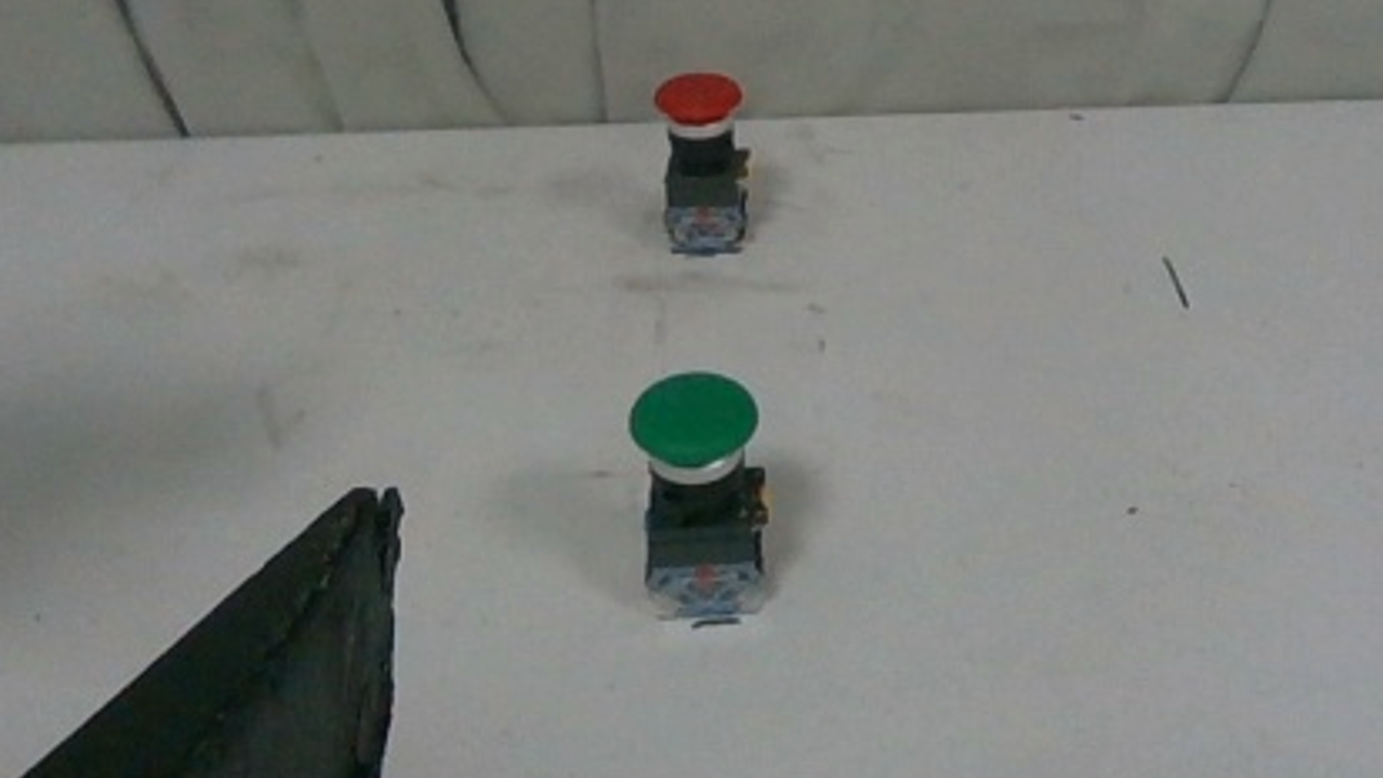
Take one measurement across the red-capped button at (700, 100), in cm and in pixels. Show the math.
Real span ≈ 3.6 cm
Edges: (656, 100), (739, 100)
Span in pixels = 739 - 656 = 83 px
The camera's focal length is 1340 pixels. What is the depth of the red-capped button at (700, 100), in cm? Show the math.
Depth = focal length * real span / span in pixels = 1340 * 3.6 / 83 = 58.1 cm
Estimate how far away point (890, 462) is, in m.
0.487
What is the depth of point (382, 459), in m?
0.496
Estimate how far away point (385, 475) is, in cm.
48.9
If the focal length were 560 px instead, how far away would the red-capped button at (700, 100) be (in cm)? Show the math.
Depth = focal length * real span / span in pixels = 560 * 3.6 / 83 = 24.3 cm
